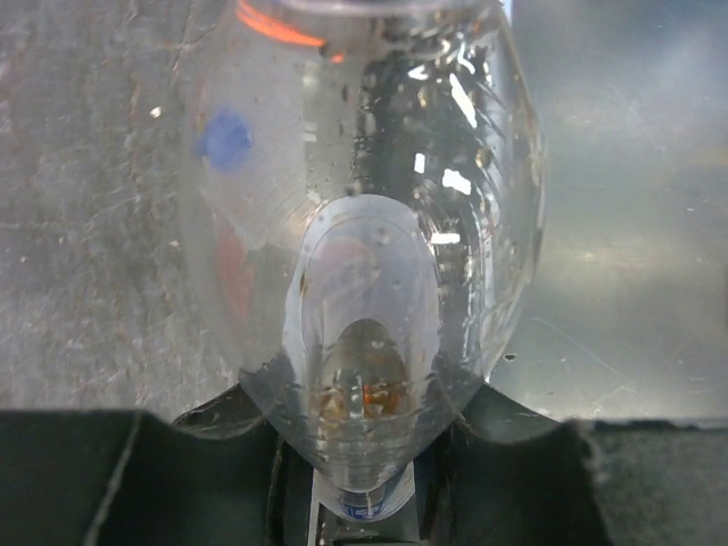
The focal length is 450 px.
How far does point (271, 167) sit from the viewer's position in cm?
35.1

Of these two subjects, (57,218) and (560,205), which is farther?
(560,205)

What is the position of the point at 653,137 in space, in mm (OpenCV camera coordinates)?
(273, -132, 426)

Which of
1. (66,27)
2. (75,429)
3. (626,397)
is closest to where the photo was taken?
(75,429)

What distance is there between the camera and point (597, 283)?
0.397 m

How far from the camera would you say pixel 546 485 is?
0.153 ft

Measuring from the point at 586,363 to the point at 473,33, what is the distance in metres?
0.307

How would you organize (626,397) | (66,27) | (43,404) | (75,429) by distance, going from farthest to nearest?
(626,397)
(66,27)
(43,404)
(75,429)

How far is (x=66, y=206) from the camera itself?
307 mm

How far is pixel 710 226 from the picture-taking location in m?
0.432

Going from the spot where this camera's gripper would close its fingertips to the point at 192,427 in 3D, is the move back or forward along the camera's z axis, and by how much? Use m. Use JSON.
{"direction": "back", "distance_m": 0.080}

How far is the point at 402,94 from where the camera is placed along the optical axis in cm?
36.7

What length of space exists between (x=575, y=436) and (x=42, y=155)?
0.375 metres

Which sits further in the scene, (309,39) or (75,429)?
(309,39)

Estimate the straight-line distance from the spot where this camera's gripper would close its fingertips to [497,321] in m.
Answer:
0.243

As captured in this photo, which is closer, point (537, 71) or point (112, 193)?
point (112, 193)

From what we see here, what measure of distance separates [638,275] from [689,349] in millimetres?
87

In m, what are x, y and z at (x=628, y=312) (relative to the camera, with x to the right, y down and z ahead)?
(0.234, 0.035, 0.402)

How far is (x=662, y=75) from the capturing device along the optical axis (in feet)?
1.427

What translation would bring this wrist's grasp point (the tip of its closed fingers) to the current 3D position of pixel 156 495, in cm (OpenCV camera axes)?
(-1.6, -0.1, -11.1)

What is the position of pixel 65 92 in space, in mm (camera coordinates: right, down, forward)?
(-217, -129, 313)

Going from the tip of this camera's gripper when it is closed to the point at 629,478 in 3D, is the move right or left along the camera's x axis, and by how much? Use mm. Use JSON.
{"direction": "right", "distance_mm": 21}

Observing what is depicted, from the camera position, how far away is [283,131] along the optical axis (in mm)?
354

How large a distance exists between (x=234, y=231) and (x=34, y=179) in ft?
0.449

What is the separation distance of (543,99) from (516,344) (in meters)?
0.221

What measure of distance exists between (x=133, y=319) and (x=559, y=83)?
0.409m

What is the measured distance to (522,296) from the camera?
379 millimetres
